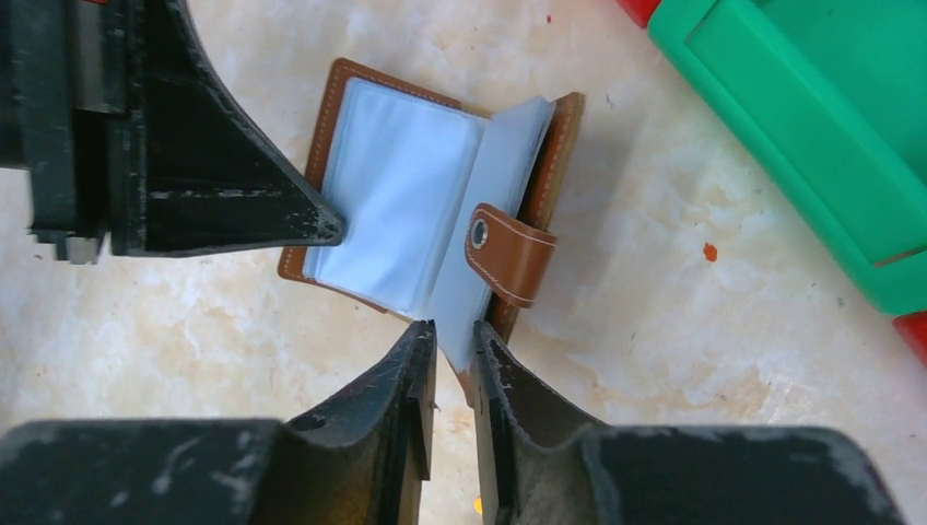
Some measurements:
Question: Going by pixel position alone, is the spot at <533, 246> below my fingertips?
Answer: No.

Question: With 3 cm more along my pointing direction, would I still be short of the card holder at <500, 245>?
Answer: no

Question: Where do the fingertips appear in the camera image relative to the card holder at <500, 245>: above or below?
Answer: In the camera image, the fingertips are below the card holder at <500, 245>.

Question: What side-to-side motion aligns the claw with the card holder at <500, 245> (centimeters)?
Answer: My estimate is 1.5 cm right.

